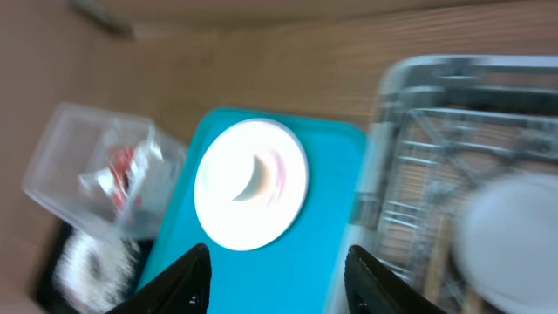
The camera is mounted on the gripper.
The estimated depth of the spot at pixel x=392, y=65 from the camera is three hundred seventy-eight millimetres.
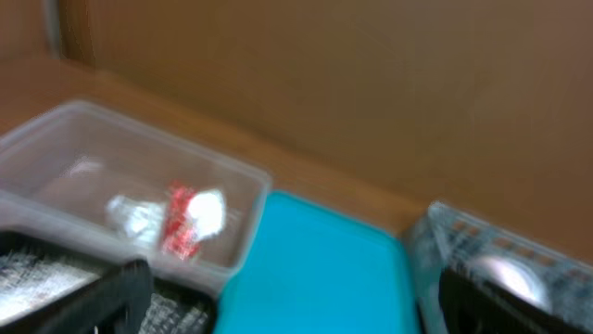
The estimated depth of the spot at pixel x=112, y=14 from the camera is six hundred sixteen millimetres.
